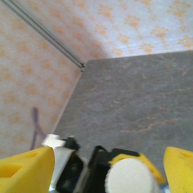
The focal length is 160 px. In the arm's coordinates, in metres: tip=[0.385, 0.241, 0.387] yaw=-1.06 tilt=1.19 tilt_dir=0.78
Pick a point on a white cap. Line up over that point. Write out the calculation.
White cap: pixel (131, 177)
Spot straight below the gripper: (148, 171)
Offset right in the image ≈ -0.014 m
Offset up in the image ≈ -0.003 m
Image right, in the arm's axes = (cos(yaw), sin(yaw)) = (cos(-1.06), sin(-1.06)) = (0.489, -0.872)
Image up, in the arm's axes = (-sin(yaw), cos(yaw)) = (0.872, 0.489)
Move = offset right × image right + offset up × image up = -0.014 × (0.489, -0.872) + (-0.003) × (0.872, 0.489) = (-0.009, 0.011) m
Target = tip + move = (0.385, 0.241) + (-0.009, 0.011) = (0.376, 0.252) m
Distance to move = √((-0.009)² + 0.011²) = 0.014 m
Lined up before the move (within 0.02 m)? 0.014 < 0.02, so yes
